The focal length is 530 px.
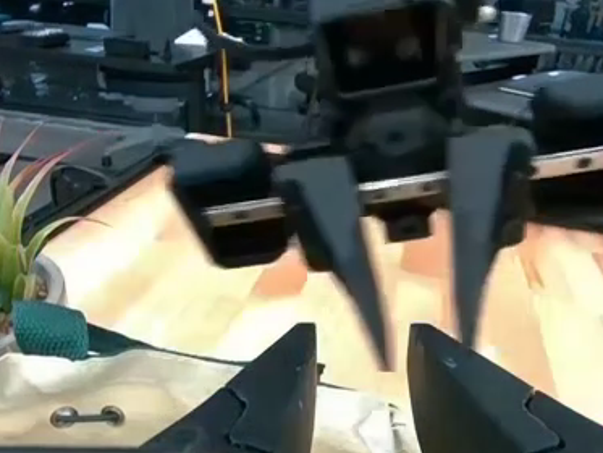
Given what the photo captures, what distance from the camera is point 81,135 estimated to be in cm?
336.9

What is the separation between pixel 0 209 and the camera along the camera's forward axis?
261 mm

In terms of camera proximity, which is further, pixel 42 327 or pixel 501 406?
pixel 42 327

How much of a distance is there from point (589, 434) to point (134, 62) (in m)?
2.214

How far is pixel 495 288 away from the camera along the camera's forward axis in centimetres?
56.5

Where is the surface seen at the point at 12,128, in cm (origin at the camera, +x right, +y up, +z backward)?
(-181.3, 61.0, -333.2)

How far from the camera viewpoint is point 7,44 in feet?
6.648

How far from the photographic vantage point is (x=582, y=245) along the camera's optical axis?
69.1 centimetres

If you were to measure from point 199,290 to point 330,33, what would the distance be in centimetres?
37.1

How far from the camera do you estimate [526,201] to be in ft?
0.649

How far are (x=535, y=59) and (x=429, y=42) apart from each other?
140.2 centimetres

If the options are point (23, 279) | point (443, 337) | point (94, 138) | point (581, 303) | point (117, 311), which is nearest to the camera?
point (443, 337)

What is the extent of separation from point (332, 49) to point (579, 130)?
9.8 centimetres

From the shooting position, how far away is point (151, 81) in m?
2.500

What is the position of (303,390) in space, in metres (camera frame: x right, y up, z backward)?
(0.000, -0.025, -0.077)

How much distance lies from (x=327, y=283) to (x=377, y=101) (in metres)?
0.352

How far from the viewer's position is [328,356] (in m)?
0.441

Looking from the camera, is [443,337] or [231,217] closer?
[443,337]

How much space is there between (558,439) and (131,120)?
3.595m

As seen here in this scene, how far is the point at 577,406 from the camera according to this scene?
0.406 m

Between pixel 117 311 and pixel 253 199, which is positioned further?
pixel 117 311

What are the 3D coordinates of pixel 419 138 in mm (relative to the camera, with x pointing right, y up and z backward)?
(48, 36, -214)

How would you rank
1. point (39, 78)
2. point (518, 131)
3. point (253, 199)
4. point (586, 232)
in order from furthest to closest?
point (39, 78)
point (586, 232)
point (253, 199)
point (518, 131)
